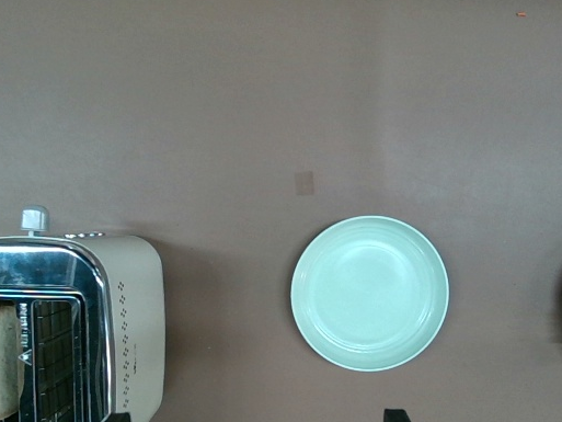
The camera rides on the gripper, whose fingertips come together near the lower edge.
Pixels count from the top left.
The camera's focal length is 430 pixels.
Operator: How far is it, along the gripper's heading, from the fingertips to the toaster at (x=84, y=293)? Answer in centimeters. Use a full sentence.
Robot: To be level with the toaster at (x=84, y=293), the gripper must still advance 21.4 cm.
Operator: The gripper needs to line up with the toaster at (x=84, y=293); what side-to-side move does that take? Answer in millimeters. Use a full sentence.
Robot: Centering the tool tip on the toaster at (x=84, y=293) calls for a sideways translation of 170 mm left.
